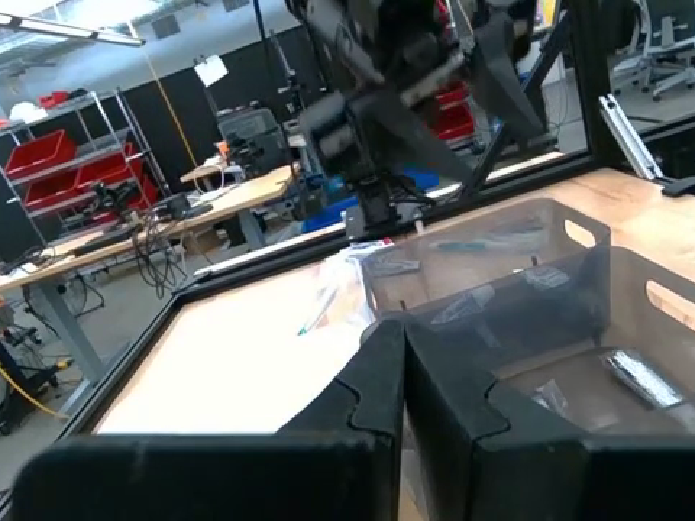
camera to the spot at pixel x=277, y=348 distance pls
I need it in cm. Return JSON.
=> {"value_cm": 53.9}
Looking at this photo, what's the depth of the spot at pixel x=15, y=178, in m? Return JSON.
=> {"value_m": 4.392}
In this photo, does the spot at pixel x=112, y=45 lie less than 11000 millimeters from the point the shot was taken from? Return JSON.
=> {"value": true}
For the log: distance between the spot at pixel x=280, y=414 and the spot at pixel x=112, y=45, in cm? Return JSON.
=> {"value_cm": 482.8}
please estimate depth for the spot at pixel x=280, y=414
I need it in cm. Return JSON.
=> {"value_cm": 41.6}
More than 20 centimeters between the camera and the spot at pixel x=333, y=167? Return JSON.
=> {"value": true}
